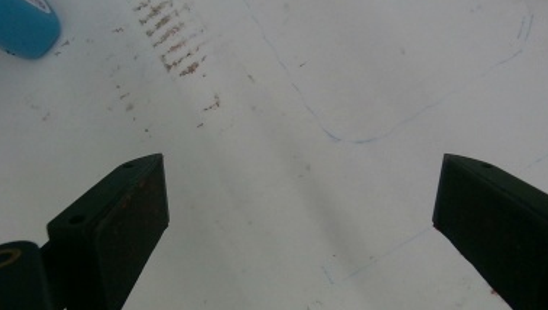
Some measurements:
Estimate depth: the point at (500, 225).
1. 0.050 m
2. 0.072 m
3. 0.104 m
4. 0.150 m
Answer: 2.
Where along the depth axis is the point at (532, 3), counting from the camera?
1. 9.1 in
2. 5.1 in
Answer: 1.
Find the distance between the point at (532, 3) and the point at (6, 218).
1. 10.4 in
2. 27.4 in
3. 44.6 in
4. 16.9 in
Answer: 4.
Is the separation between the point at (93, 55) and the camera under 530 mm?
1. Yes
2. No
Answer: 1.
